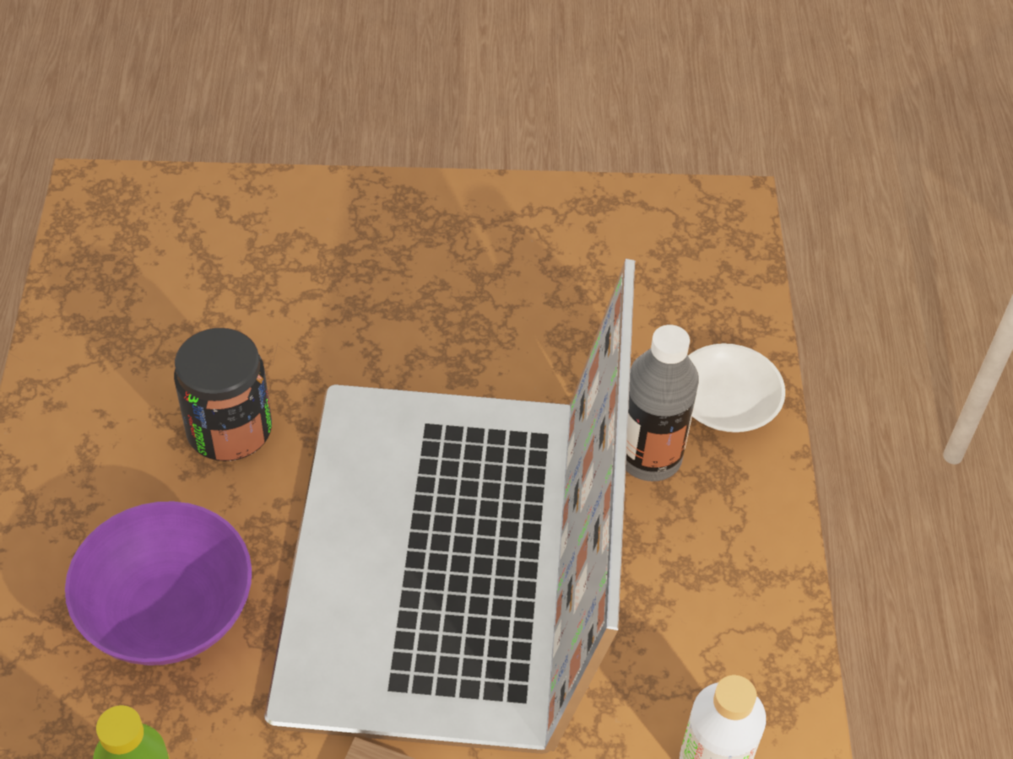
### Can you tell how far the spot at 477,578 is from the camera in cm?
135 cm.

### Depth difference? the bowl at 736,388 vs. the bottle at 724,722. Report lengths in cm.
The bowl at 736,388 sits 31 cm further back.

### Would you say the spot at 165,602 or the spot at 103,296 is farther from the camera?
Farther: the spot at 103,296

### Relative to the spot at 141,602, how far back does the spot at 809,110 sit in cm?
I'd say 145 cm.

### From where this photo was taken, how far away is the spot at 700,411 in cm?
147 cm.

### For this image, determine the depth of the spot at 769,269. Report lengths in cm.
The depth is 158 cm.

